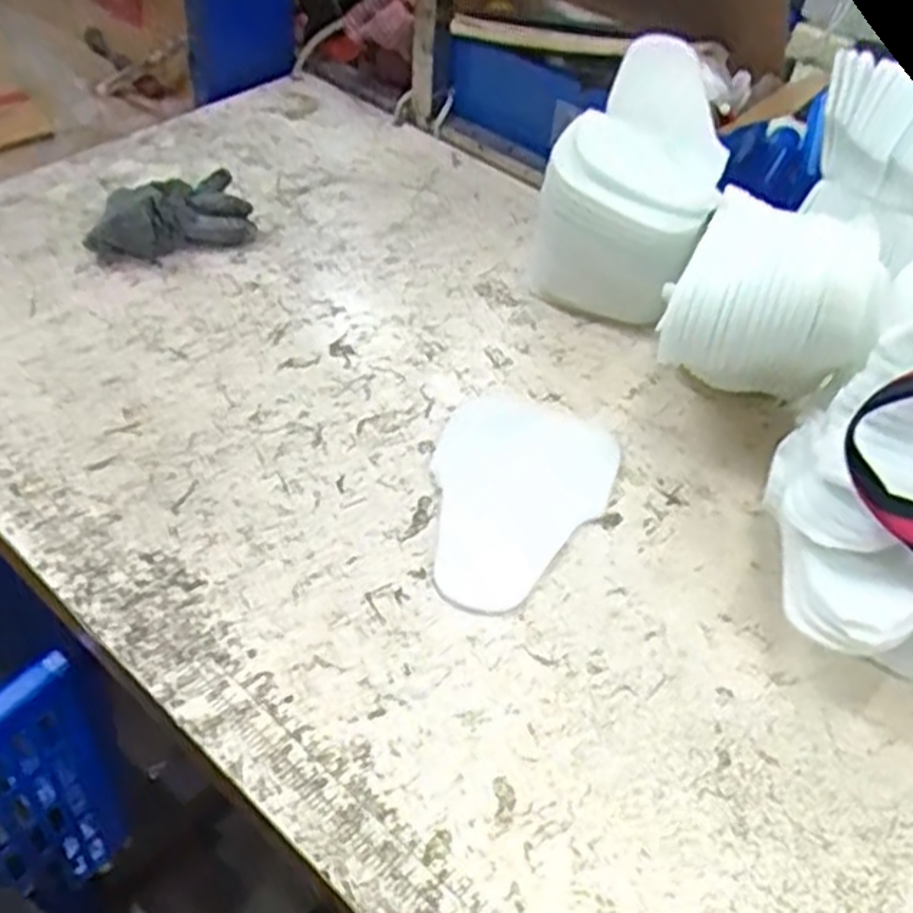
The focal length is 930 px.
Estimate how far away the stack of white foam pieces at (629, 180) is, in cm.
71.3
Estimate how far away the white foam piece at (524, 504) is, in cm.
58.0
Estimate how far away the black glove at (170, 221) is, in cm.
72.7
